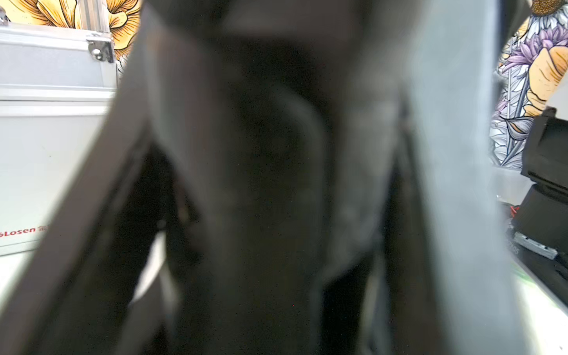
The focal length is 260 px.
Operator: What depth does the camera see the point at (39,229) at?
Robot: 8.1 in, roughly.
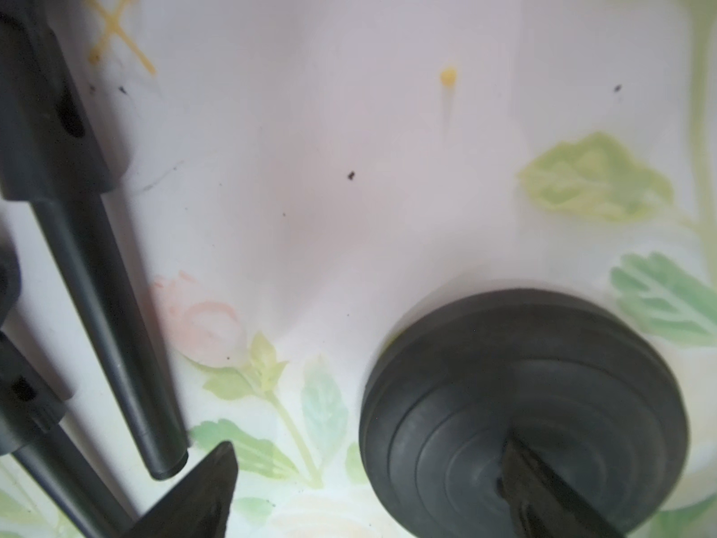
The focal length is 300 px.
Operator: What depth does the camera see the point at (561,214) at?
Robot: 3.3 in, roughly.
